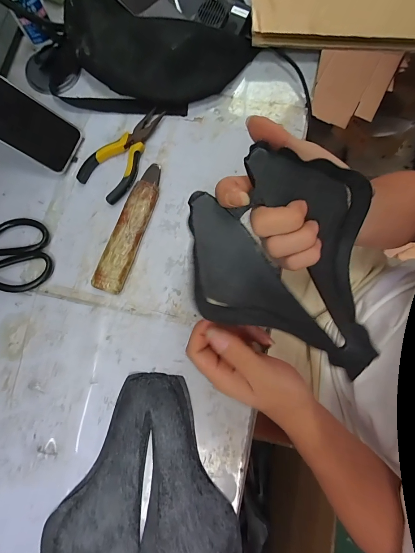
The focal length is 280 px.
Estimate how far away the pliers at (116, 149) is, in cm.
40.5
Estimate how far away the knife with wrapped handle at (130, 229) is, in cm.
38.8
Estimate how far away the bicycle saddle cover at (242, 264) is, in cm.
26.6
